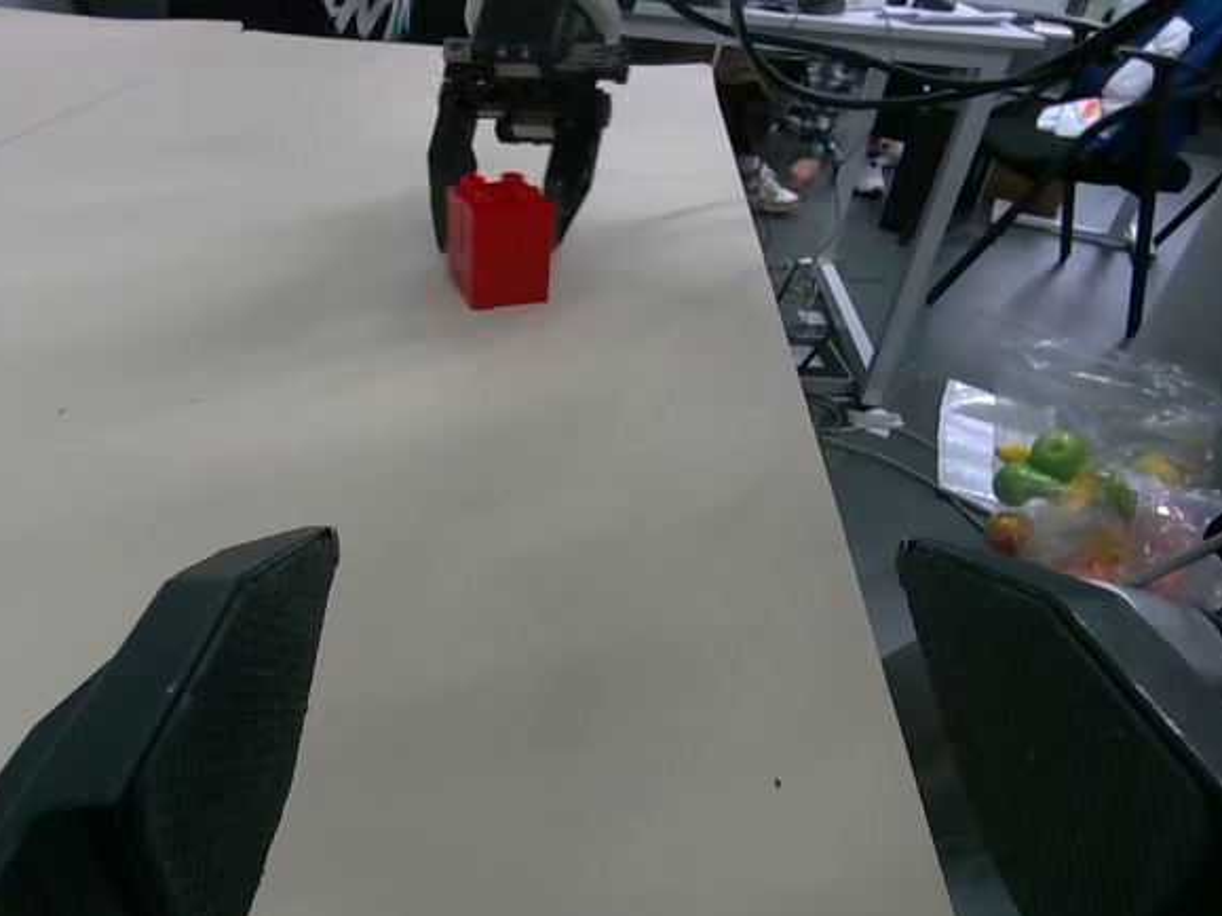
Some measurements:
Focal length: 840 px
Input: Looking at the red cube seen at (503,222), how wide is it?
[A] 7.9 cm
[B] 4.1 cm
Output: [B]
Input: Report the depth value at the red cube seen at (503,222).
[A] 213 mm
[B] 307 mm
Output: [B]
